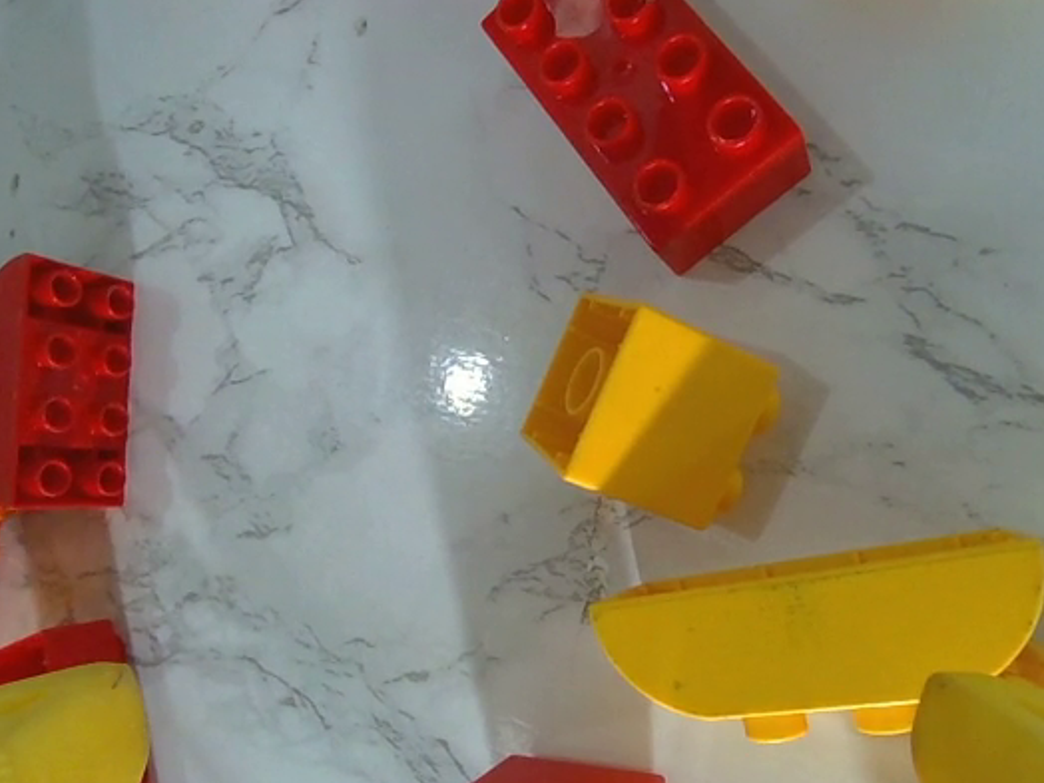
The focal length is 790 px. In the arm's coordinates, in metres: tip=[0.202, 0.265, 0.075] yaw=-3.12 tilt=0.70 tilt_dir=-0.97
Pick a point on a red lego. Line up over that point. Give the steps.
Red lego: at (674, 124)
Spot straight below the gripper: (618, 667)
Error right in the image: about 0.009 m
Error up in the image: about 0.092 m
Image right, in the arm's axes = (cos(yaw), sin(yaw)) = (cos(-3.12), sin(-3.12)) = (-1.000, -0.022)
Image up, in the arm's axes = (-sin(yaw), cos(yaw)) = (0.022, -1.000)
Move = error right * image right + error up * image up = 0.009 * (-1.000, -0.022) + 0.092 * (0.022, -1.000) = (-0.007, -0.092) m
Goal = tip + move = (0.202, 0.265) + (-0.007, -0.092) = (0.195, 0.173) m
Distance to move = sqrt((-0.007)^2 + (-0.092)^2) = 0.092 m
Lined up before moving (within 0.02 m)? 0.092 >= 0.02, so no
